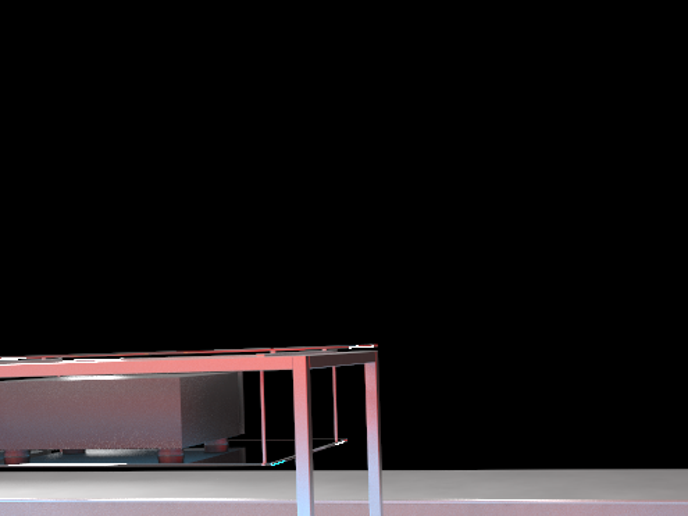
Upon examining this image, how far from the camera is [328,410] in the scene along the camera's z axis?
4.30 metres

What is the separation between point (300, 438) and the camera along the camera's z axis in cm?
221

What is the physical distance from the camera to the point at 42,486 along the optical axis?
4.08 m

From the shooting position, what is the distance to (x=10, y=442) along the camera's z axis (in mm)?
2539

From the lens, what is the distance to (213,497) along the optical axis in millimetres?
3628

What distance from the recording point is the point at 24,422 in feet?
8.31

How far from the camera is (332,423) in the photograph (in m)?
4.29

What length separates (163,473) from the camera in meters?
4.37

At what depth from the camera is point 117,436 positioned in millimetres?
2475
